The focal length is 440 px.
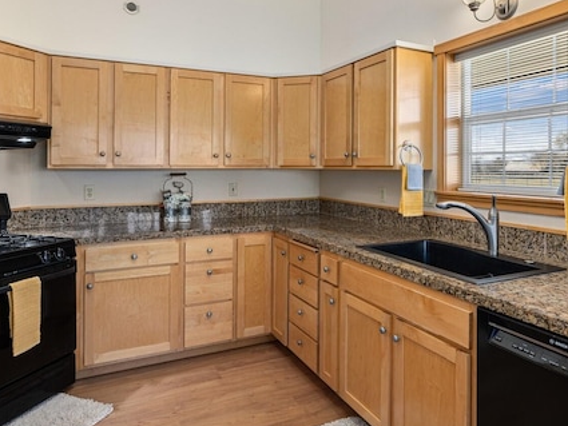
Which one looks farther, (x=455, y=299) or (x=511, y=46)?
(x=511, y=46)

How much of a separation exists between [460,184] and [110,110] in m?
2.38

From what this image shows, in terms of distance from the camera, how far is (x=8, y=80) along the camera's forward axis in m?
2.66

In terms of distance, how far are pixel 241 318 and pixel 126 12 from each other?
2455mm

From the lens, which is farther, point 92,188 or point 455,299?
point 92,188

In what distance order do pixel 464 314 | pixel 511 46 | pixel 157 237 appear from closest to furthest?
1. pixel 464 314
2. pixel 511 46
3. pixel 157 237

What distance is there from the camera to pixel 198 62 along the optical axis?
3610 millimetres

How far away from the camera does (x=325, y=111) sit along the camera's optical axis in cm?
338

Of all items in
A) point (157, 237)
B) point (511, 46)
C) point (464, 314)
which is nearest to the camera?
point (464, 314)

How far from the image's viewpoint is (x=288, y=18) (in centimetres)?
386

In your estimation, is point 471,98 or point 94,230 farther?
point 94,230

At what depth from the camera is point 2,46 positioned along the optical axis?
2634mm

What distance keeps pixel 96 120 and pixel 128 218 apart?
798mm

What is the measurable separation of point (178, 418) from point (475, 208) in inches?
77.6

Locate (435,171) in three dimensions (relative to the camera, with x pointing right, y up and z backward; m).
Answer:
(0.94, 0.26, -2.68)

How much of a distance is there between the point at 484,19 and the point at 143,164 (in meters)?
2.38

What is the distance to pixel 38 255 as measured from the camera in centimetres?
249

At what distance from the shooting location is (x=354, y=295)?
7.27 ft

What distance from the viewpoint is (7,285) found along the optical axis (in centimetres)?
231

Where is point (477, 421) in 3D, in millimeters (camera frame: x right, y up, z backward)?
(675, -725, -1482)

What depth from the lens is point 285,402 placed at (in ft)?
8.40

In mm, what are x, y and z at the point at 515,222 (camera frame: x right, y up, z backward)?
(1176, -48, -2162)

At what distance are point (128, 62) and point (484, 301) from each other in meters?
2.78
